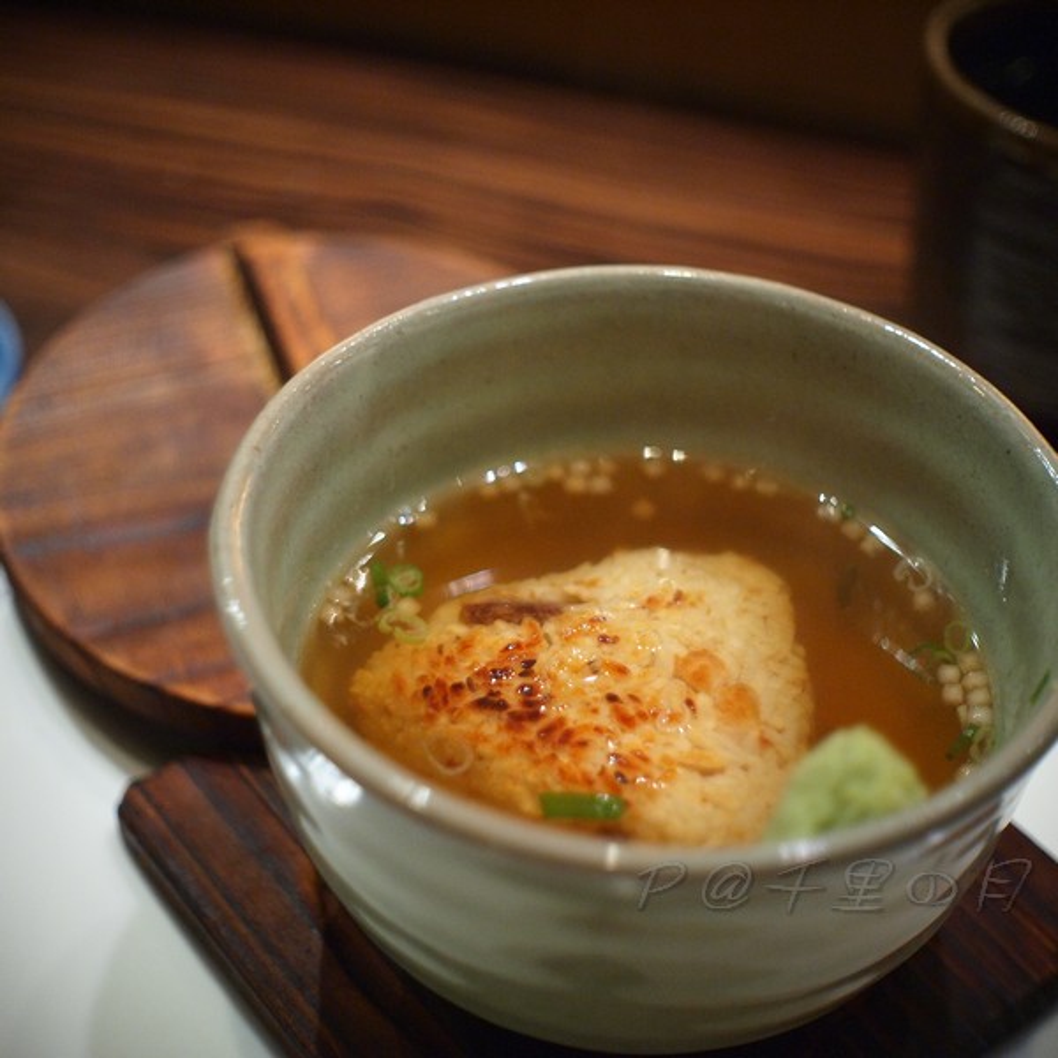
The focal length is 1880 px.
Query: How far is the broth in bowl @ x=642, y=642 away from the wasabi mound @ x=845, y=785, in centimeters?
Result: 5.4 centimeters
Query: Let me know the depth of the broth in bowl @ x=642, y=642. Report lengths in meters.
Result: 0.254 meters
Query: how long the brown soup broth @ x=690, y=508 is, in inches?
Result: 3.6 inches
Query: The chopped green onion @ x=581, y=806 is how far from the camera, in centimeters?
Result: 23.1 centimeters
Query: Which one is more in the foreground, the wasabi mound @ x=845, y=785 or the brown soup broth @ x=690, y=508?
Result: the wasabi mound
